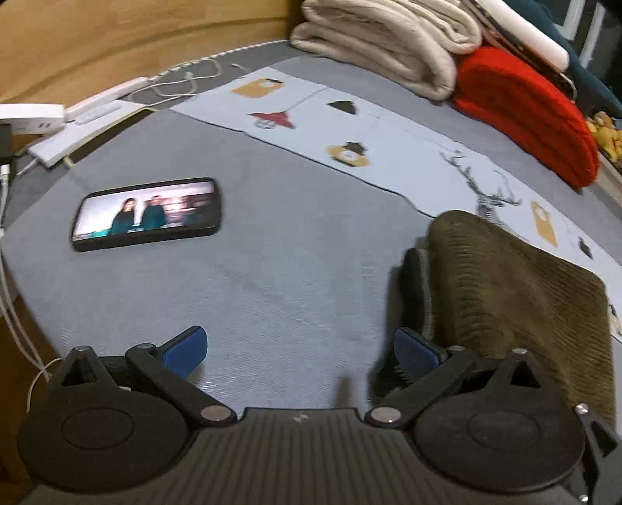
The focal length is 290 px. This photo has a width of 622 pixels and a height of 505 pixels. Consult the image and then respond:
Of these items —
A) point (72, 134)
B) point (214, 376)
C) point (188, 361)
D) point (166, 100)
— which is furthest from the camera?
point (166, 100)

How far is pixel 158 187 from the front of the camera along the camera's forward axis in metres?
0.28

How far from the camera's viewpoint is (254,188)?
0.32 m

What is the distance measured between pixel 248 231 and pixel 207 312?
0.09 meters

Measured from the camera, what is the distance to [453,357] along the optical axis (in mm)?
86

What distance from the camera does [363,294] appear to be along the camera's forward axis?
254mm

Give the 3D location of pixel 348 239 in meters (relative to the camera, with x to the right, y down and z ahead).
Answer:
(0.046, -0.021, 0.290)

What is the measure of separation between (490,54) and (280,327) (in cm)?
93.4

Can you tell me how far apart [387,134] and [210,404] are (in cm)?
50.5

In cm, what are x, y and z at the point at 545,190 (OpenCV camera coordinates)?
(60.5, -17.3, 51.7)

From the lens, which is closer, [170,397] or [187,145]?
[170,397]

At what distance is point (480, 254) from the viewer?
0.688 ft

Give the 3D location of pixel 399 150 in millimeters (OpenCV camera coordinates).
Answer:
(158, -180, 431)

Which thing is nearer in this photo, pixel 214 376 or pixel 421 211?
pixel 214 376

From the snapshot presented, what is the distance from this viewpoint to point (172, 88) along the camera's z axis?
452 millimetres

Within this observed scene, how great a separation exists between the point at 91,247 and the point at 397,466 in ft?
0.97

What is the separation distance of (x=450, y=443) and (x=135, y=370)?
0.291 ft

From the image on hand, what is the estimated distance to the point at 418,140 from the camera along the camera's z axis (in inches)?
18.73

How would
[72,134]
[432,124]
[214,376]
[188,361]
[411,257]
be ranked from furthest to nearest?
[432,124] > [72,134] > [411,257] > [214,376] > [188,361]

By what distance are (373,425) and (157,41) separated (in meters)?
0.70

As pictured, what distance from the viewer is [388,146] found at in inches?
16.96

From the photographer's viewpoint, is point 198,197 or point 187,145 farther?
point 187,145

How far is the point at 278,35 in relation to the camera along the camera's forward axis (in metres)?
0.77
